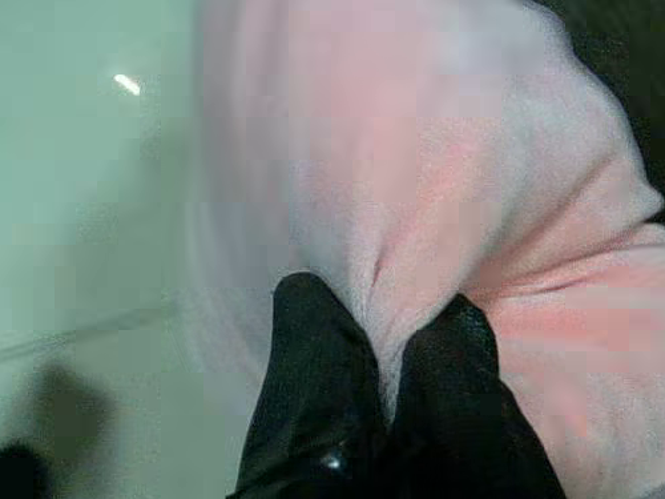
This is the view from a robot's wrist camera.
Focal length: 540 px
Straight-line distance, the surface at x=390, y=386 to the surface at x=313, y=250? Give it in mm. About 32 mm apart.
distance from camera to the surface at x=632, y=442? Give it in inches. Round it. About 4 in.
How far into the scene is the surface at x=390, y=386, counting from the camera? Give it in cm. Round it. Roughly 7 cm from the viewpoint.
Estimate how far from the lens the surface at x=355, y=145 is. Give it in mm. 91 mm or so.
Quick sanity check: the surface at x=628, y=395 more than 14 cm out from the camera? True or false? false
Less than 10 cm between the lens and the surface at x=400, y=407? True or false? true
